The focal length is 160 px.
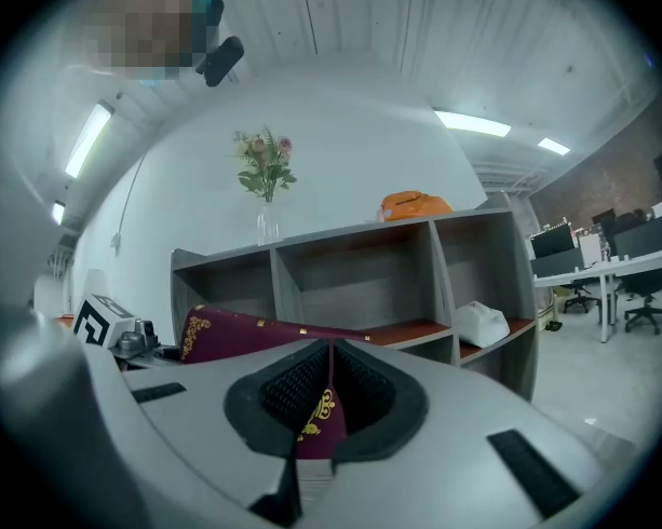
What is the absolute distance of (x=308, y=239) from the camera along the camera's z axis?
29.8 cm

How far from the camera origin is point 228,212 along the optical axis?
0.499m

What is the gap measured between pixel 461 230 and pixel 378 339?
337 millimetres

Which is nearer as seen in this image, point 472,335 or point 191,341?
point 191,341

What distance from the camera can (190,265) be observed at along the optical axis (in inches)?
12.77

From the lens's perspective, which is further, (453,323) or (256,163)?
(256,163)

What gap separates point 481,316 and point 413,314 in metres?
0.157

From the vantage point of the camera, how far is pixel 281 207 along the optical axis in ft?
1.533

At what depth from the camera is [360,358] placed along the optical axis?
2.99 inches

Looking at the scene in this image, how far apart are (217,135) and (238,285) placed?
2.678 ft

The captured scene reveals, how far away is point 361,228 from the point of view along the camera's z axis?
0.290 metres

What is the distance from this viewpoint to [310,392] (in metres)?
0.078

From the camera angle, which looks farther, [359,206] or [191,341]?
[359,206]

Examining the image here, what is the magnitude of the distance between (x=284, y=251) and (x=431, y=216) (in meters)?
0.297

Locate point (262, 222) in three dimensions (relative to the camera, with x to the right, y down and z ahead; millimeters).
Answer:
(-162, -98, 366)

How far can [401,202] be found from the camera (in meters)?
0.320

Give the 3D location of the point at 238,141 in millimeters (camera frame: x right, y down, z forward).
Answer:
(-224, -292, 304)

